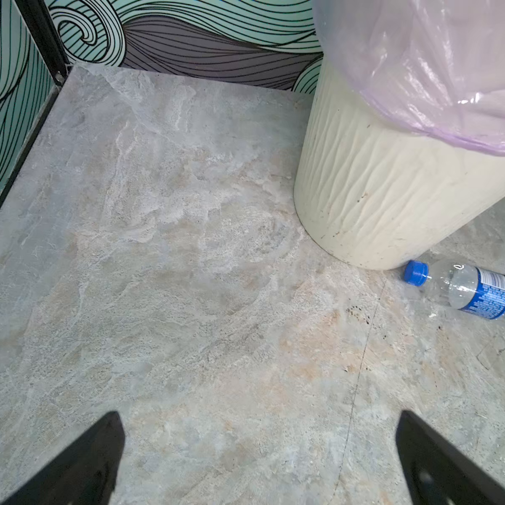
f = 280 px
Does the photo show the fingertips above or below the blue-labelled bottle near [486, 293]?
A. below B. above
A.
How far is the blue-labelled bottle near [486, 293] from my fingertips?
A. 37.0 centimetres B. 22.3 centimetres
A.
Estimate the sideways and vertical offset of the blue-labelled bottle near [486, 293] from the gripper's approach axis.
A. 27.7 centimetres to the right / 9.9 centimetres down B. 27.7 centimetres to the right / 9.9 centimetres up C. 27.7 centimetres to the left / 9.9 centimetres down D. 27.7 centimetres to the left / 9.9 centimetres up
A.
